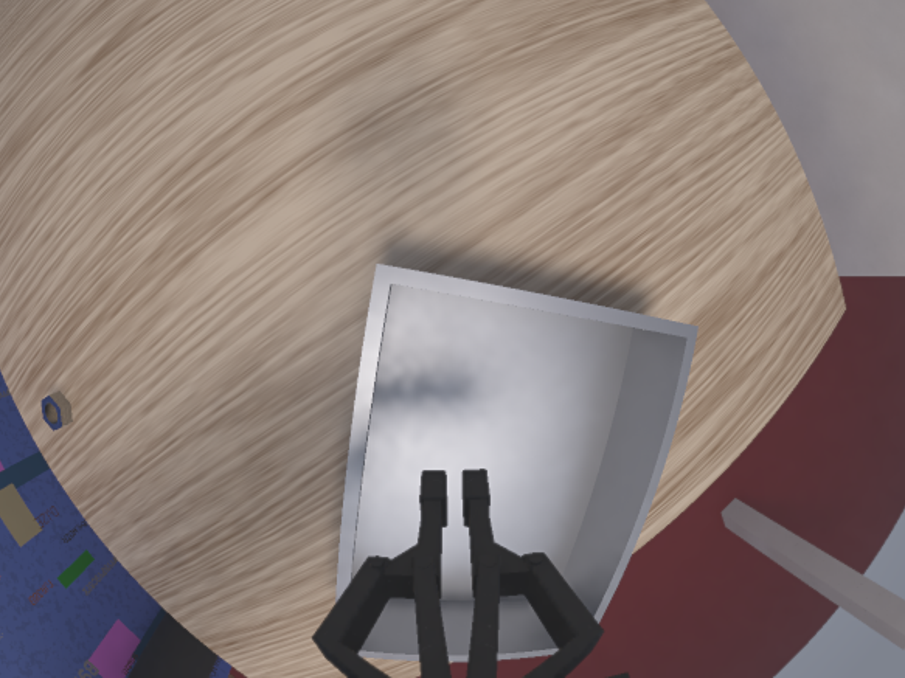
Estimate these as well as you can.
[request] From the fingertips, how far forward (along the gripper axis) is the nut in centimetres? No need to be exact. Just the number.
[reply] 3
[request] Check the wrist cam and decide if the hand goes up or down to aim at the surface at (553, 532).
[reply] down
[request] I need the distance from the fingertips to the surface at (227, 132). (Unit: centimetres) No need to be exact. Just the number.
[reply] 24
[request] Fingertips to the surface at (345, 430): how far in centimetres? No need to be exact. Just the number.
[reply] 10
